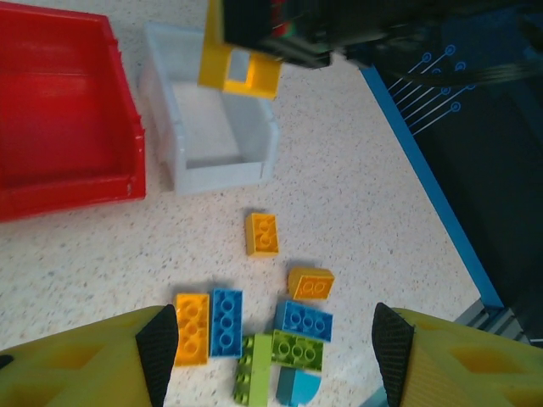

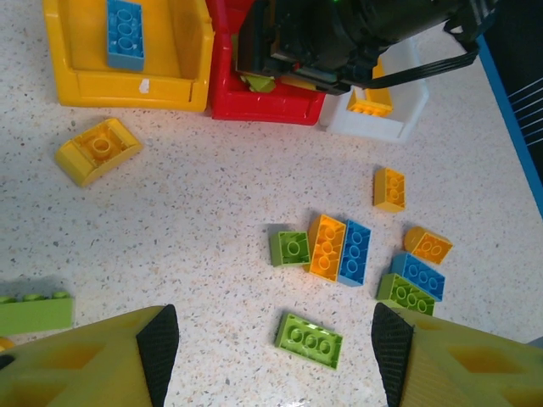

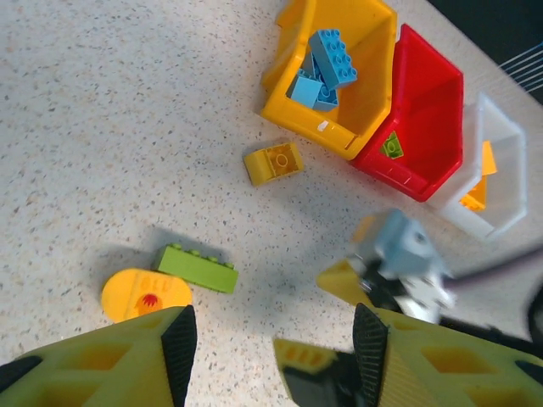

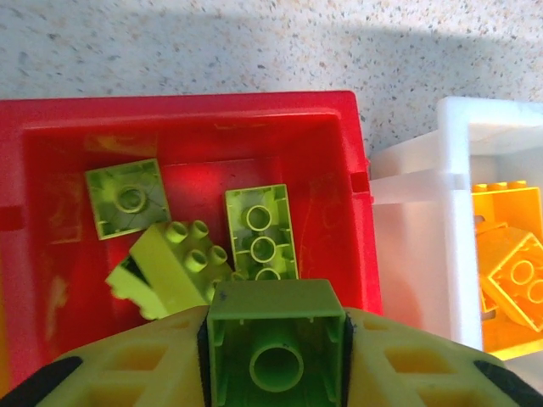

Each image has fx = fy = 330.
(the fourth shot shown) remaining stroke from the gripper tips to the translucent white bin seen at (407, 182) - 78 mm
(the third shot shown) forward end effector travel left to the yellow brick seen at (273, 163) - 243 mm
